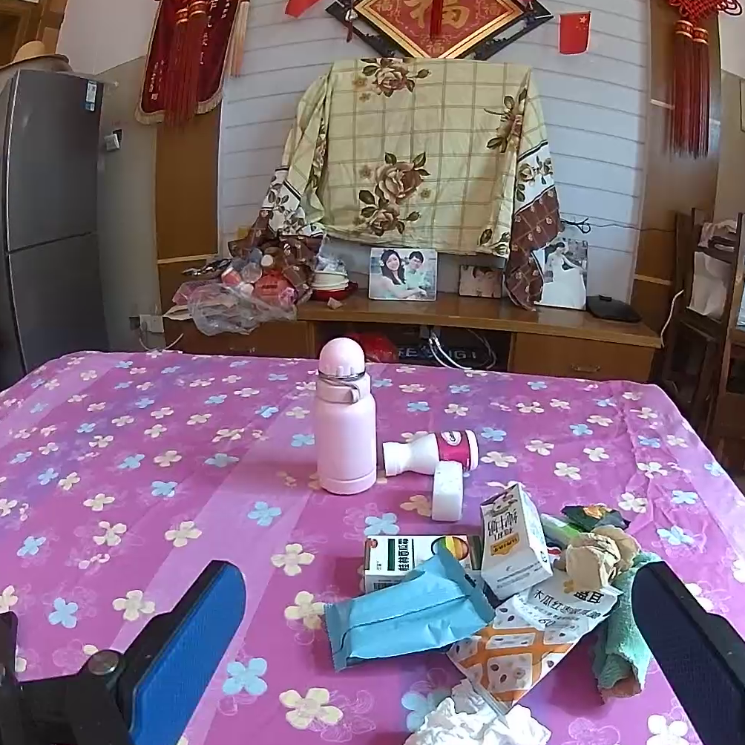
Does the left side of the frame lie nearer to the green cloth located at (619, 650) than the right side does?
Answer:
No
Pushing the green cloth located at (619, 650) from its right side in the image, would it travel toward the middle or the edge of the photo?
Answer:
The middle
